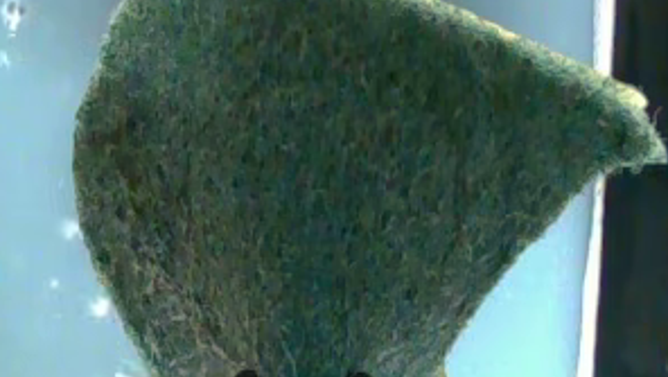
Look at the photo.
The green sponge at (341, 174) lies at roughly 3.4 inches from the camera.
Along the camera's viewing axis, the teal tray at (3, 84) is 7.0 inches out.
Point (660, 93) has a depth from the camera of 7.0 inches.
Relative to the camera, point (177, 265) sits at a depth of 3.6 inches.
In the comparison between point (102, 348) and point (154, 274), the closer to the camera is point (154, 274).
The depth at point (30, 50) is 7.0 inches.
The distance from the camera to point (68, 283) is 7.3 inches.
The range from the camera to point (16, 82) is 7.1 inches.
